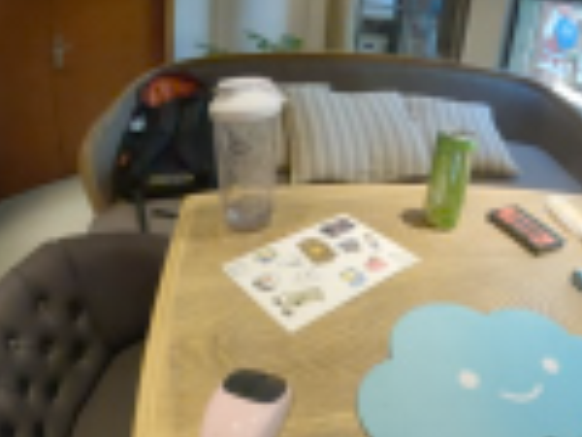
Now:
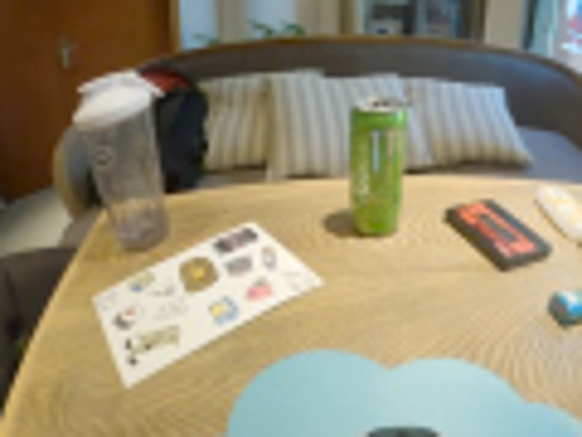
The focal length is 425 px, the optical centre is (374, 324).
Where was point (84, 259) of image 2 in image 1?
[191, 238]
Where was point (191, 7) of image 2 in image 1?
[186, 13]
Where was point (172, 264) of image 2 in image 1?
[288, 243]
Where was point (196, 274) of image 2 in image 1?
[315, 251]
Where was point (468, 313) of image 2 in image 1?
[521, 282]
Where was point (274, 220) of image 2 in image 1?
[361, 214]
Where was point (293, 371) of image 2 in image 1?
[422, 316]
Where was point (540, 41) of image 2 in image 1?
[517, 60]
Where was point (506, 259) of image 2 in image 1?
[538, 247]
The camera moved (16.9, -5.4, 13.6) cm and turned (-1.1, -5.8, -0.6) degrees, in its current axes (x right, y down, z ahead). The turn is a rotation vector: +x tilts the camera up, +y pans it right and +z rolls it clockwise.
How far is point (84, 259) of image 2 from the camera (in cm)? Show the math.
Same point in image 1: (191, 238)
Lens distortion: too large to triangulate
Estimated depth: about 44.8 cm
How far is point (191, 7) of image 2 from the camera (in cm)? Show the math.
Same point in image 1: (186, 13)
Lens distortion: too large to triangulate
Estimated depth: about 192.5 cm
